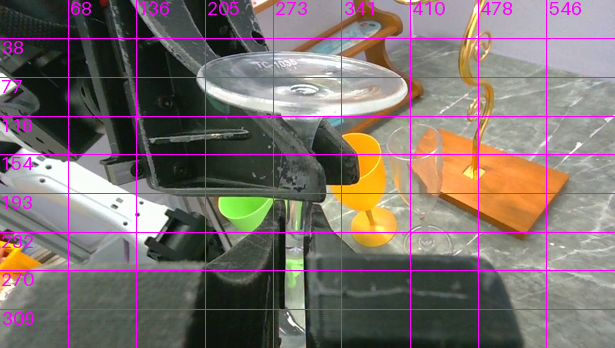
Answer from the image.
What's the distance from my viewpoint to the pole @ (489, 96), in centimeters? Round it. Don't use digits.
Forty-one centimetres
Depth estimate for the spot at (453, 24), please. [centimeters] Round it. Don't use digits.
Seventy-six centimetres
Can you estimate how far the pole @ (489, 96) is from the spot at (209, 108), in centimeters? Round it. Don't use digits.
Forty centimetres
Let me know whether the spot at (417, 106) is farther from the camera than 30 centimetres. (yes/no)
Yes
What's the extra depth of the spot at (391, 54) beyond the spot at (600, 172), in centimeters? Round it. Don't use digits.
Forty centimetres
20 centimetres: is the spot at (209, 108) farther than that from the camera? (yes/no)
No
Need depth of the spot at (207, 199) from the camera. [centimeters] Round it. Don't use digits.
Sixty-eight centimetres
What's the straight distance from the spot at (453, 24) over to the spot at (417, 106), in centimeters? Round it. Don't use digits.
Twenty-seven centimetres
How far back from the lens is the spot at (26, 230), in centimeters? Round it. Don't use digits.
Sixty centimetres
